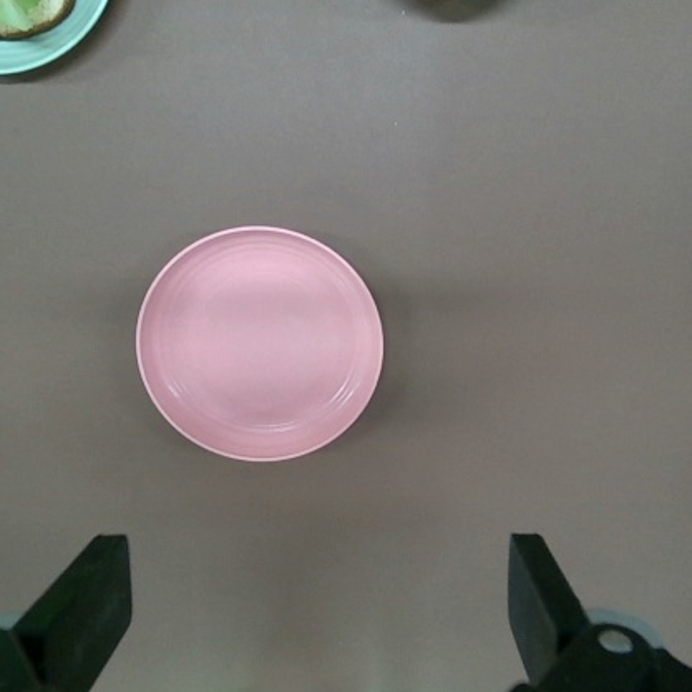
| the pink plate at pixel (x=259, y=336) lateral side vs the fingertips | Left |
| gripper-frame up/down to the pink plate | Up by 0.004m |
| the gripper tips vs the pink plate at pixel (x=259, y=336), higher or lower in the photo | Lower |
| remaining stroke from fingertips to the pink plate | 0.379m |
